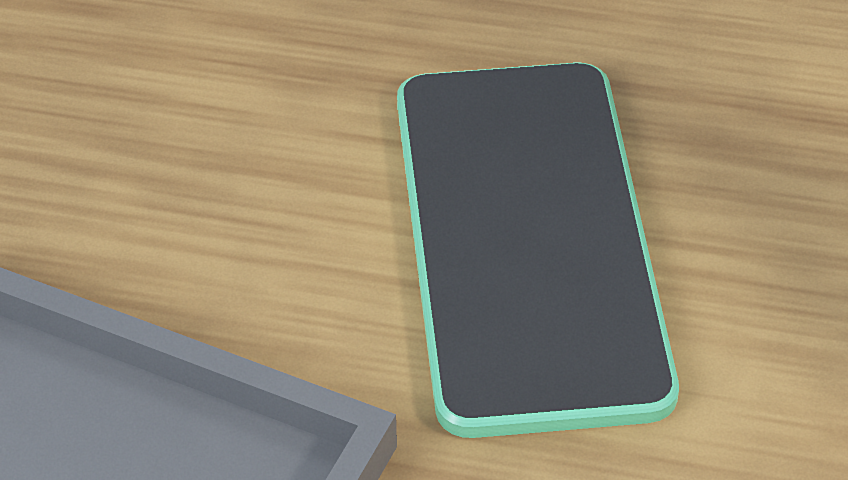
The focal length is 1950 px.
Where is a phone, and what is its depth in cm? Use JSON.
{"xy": [531, 253], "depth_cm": 57.9}
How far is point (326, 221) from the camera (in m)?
0.599
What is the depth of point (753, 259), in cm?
58.7
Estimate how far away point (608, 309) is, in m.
0.564
